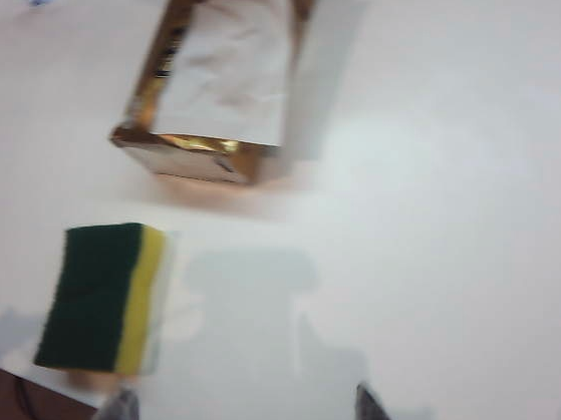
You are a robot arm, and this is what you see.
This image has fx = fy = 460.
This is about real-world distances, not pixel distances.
<question>how far between the spot at pixel (528, 151) and the spot at pixel (528, 92)</question>
<answer>39 millimetres</answer>
<question>How far does the camera sit from the spot at pixel (299, 14)?</question>
<answer>345 millimetres</answer>
<question>Estimate the distance between the camera and the spot at pixel (243, 99).</question>
<answer>296 millimetres</answer>
<question>What's the depth to the spot at pixel (39, 13)?</question>
<answer>535 millimetres</answer>
<question>What distance is the spot at pixel (528, 92) from the camera at?</question>
<answer>271 millimetres</answer>
<question>Now determine: the spot at pixel (333, 217) or the spot at pixel (4, 225), which is farther from the camera?</question>
<answer>the spot at pixel (4, 225)</answer>
<question>The spot at pixel (528, 151) is how far from the camera?</question>
<answer>260 millimetres</answer>
<question>So how far is the spot at pixel (333, 217) from the spot at pixel (243, 99)?</question>
<answer>96 millimetres</answer>
